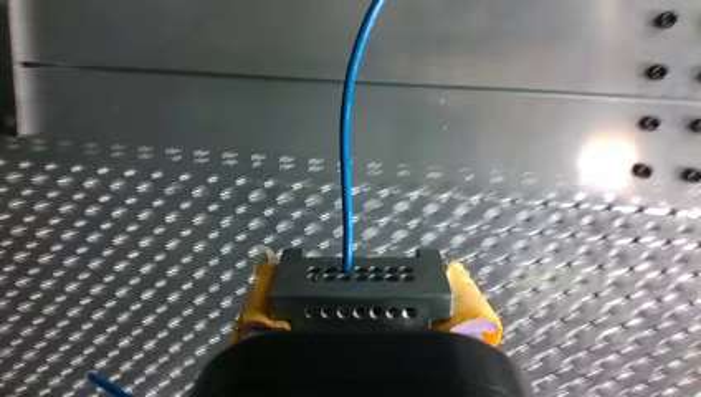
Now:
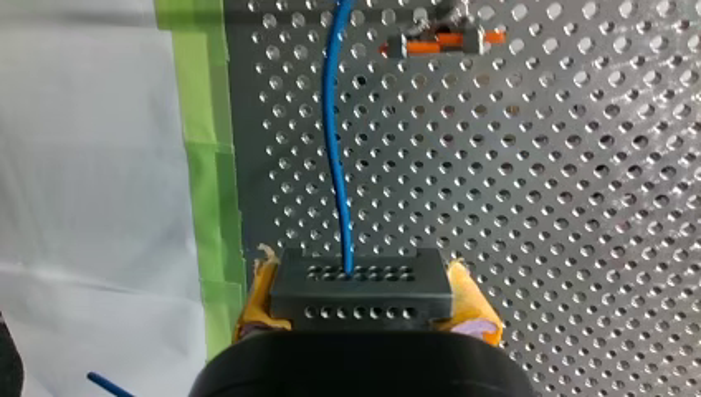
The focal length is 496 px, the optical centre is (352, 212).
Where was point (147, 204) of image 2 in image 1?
out of view
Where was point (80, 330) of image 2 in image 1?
out of view
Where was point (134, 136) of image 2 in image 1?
out of view
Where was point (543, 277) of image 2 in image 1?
out of view
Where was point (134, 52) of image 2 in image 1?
out of view
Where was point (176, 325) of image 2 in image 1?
out of view
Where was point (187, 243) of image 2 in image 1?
out of view
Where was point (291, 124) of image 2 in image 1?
out of view
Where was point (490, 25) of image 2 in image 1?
out of view
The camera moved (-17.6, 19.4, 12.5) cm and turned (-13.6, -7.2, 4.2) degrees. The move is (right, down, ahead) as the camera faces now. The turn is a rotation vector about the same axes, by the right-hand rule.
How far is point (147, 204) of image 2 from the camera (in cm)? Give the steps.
In image 1: out of view, so can't triangulate
Estimated depth: about 42.4 cm
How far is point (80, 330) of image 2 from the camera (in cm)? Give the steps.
In image 1: out of view, so can't triangulate
Estimated depth: about 51.5 cm
